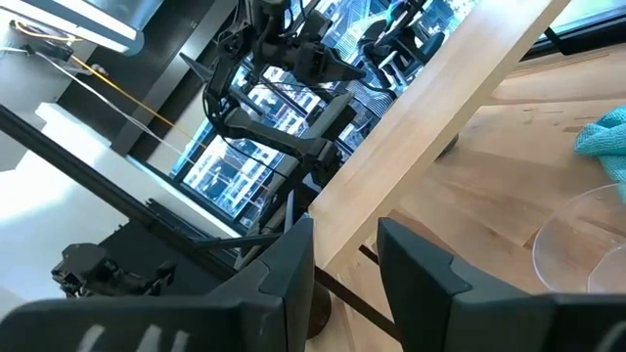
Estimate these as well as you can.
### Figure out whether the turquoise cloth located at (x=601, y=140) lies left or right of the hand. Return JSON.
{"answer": "right"}

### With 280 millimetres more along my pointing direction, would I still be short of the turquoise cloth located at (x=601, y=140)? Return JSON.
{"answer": false}

